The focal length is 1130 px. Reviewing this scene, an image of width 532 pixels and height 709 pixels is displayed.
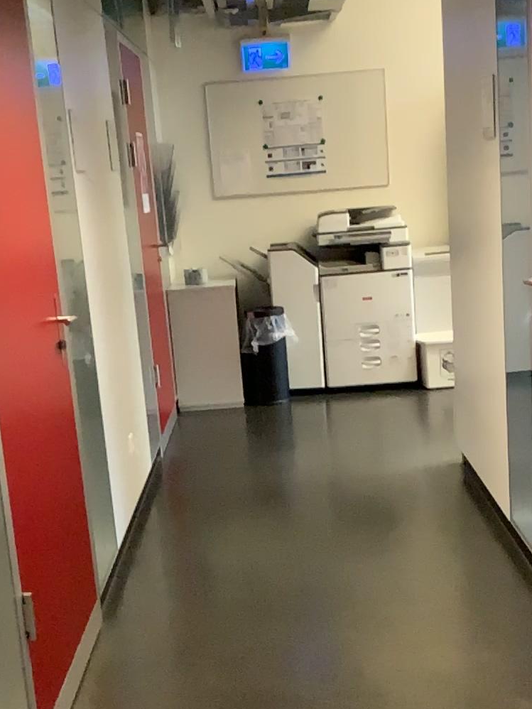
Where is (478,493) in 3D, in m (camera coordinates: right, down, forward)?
(0.91, 0.59, 4.80)

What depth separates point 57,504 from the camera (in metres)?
3.29

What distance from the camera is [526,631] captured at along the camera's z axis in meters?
3.43

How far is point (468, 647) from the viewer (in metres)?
3.34

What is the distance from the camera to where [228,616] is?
373cm

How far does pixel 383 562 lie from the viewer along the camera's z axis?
4.11m

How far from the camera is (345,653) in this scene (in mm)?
3374

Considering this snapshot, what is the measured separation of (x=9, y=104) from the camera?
3.10 m

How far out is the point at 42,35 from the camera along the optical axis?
149 inches

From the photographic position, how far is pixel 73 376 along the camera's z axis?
12.0 feet
